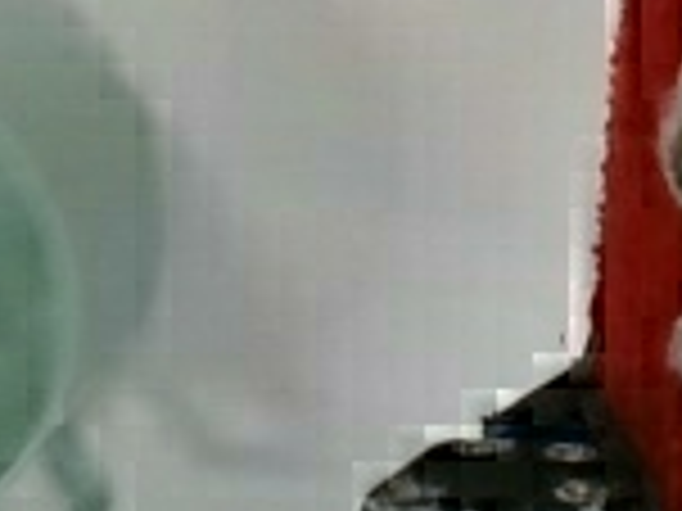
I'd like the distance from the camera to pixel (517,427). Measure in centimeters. About 13.5 centimeters
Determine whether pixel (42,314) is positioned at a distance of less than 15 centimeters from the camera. No
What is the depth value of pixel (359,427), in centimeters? About 35.0 centimeters
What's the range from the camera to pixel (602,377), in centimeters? About 13.3 centimeters
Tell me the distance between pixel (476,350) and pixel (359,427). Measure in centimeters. About 3.4 centimeters
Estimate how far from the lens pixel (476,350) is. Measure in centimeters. About 34.6 centimeters
